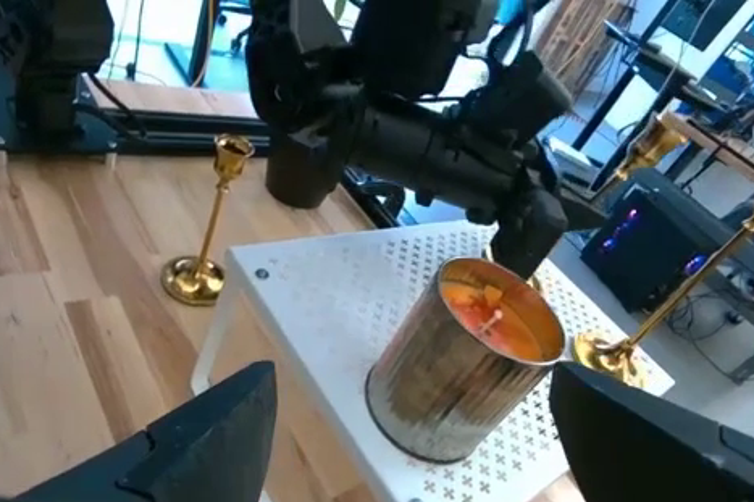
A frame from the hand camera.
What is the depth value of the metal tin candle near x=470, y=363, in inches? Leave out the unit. 9.6
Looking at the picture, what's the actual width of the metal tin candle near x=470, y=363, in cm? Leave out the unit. 7.0
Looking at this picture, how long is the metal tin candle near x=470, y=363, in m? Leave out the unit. 0.117
